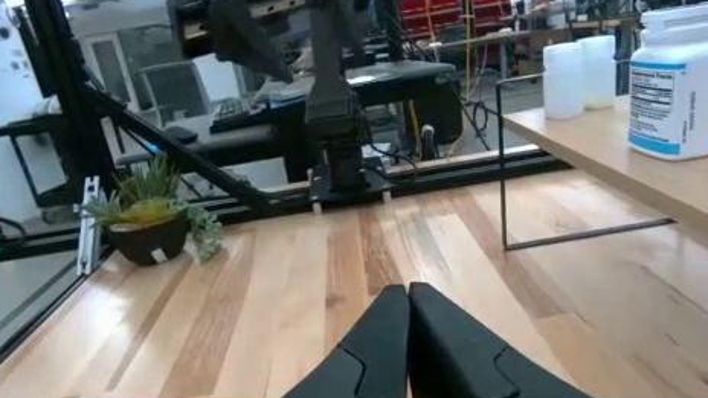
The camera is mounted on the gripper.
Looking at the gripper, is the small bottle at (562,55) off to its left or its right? Right
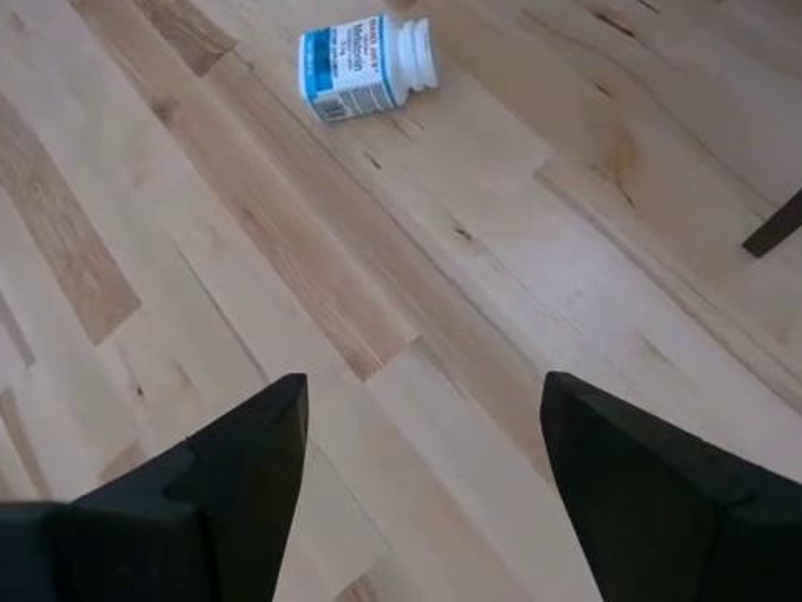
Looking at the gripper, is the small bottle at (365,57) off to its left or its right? Left
